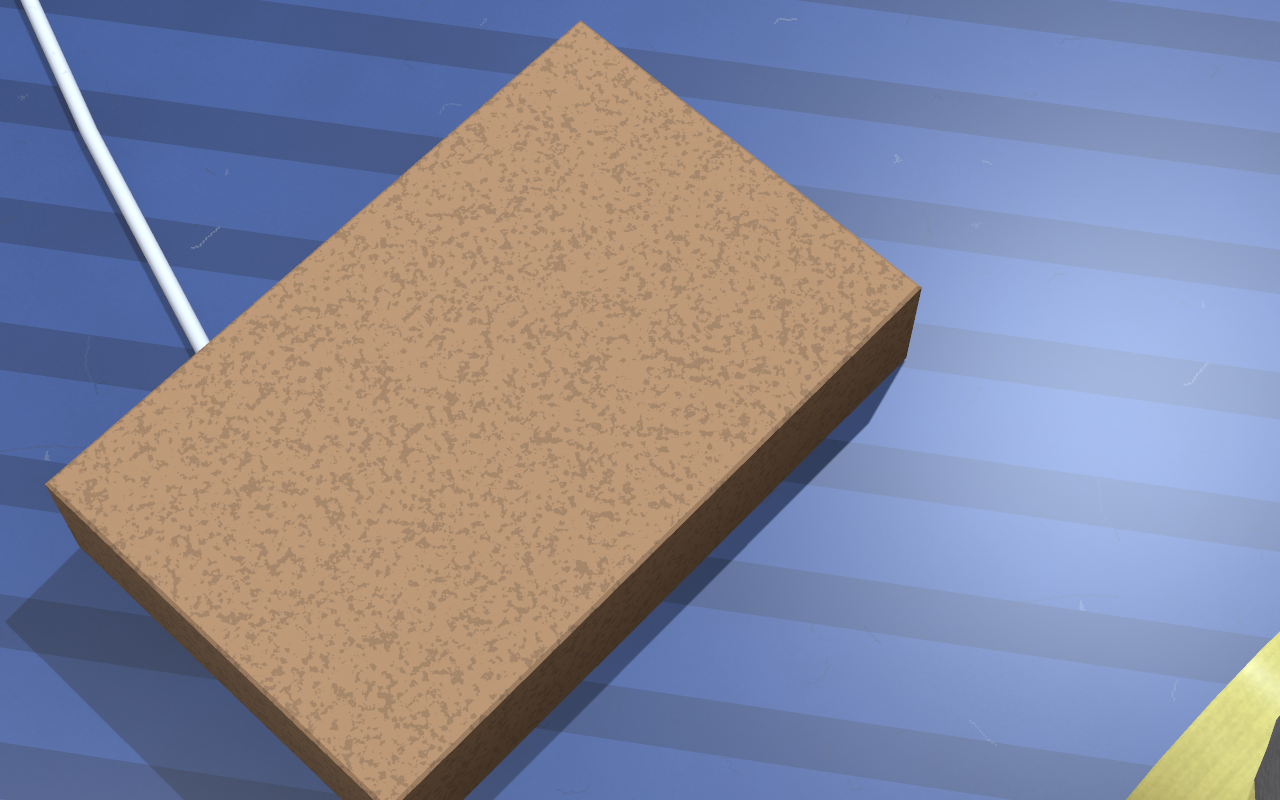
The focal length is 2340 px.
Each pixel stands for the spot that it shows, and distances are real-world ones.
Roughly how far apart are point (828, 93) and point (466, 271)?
114 mm

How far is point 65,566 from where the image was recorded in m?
0.516

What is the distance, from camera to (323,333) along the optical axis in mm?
502

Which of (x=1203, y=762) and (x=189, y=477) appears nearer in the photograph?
(x=1203, y=762)

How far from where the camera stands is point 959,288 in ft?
1.794

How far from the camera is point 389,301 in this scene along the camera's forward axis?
506 millimetres

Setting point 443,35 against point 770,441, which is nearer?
point 770,441

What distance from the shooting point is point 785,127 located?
0.567 metres

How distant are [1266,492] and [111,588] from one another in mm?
257

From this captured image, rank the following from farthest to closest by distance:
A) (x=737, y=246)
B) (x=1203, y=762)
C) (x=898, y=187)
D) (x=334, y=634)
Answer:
(x=898, y=187), (x=737, y=246), (x=334, y=634), (x=1203, y=762)

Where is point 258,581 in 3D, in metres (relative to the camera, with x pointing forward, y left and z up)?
(0.477, 0.078, -0.037)

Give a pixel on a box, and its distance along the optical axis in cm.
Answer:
[488, 425], 49.3 cm

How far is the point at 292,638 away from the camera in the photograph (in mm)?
471

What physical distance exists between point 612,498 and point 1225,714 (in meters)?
0.170

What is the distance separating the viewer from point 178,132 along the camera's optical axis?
56.6cm

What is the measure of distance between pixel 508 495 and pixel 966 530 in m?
0.106

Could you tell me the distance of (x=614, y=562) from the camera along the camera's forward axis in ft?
1.571

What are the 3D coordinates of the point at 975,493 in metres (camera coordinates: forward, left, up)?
(0.524, -0.075, -0.021)
